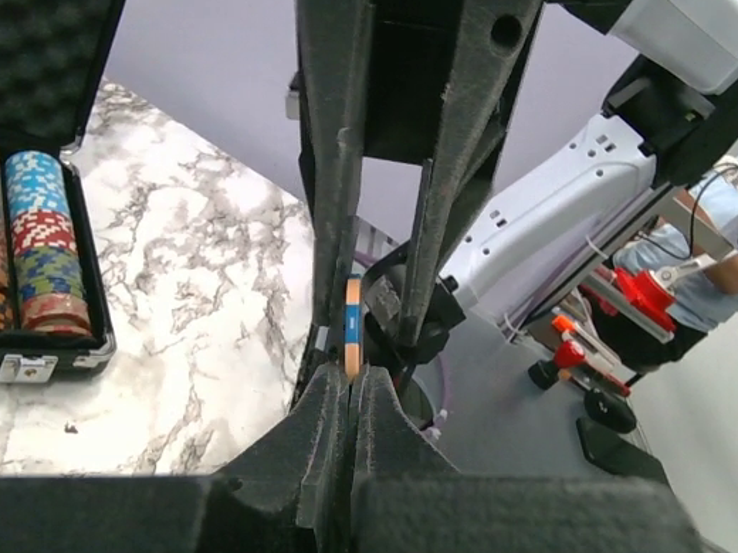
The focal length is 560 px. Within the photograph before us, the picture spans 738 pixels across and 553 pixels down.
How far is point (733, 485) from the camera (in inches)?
79.39

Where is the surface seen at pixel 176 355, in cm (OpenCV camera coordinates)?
(-15.4, 6.3, 44.5)

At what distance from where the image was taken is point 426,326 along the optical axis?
1.503 feet

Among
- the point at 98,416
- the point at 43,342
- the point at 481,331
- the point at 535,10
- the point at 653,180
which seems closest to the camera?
the point at 535,10

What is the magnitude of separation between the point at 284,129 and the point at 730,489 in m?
2.195

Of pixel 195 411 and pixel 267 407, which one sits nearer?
pixel 195 411

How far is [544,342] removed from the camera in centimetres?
89.3

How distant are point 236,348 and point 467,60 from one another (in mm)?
393

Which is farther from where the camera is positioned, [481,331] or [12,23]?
[481,331]

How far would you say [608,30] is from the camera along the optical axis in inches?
11.83

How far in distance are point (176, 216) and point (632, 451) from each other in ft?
2.227

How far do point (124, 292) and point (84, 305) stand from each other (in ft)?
0.286

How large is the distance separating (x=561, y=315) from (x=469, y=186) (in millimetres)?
886

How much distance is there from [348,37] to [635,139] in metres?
0.369

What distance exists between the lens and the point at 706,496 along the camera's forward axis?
81.45 inches

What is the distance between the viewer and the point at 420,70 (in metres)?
0.179

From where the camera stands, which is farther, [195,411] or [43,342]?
[195,411]

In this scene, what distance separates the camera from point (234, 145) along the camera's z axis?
2.422ft

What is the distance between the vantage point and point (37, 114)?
458 millimetres

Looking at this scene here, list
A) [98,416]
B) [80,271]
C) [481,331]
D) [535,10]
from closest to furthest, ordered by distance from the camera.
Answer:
[535,10] → [98,416] → [80,271] → [481,331]

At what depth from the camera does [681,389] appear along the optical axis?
7.804 ft

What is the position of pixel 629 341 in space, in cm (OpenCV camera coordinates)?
(68.7, 17.0, 144.0)

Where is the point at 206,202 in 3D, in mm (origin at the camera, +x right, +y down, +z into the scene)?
(-179, -81, 622)
